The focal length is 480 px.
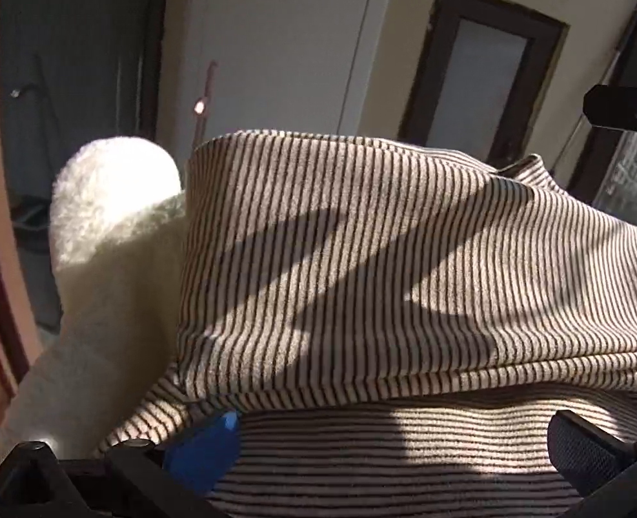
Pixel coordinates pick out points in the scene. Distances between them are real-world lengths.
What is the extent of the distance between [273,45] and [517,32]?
815 millimetres

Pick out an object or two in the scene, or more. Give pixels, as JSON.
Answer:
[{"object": "white fluffy cushion", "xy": [112, 230]}, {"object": "brown-and-cream striped garment", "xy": [428, 283]}]

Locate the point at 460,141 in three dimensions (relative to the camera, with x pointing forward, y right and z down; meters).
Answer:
(1.675, 0.507, -0.438)

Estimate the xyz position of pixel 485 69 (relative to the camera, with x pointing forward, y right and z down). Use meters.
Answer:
(1.514, 0.554, -0.670)

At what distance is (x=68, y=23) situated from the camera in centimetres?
122.0

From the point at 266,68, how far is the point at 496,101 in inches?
31.70

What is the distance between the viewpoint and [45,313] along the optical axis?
4.380 ft

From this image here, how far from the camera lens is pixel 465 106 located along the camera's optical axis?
160.2 centimetres

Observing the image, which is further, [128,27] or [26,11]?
[128,27]

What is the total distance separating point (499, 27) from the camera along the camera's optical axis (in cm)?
141.2

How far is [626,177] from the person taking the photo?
141.5 centimetres

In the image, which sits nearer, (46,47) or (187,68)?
(46,47)

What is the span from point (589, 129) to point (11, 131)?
6.412 feet

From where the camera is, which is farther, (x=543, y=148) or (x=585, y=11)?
(x=543, y=148)

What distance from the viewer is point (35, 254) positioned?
1284mm

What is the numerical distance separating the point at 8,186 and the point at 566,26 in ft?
6.222

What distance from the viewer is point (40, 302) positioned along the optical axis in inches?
51.94

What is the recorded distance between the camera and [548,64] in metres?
1.442
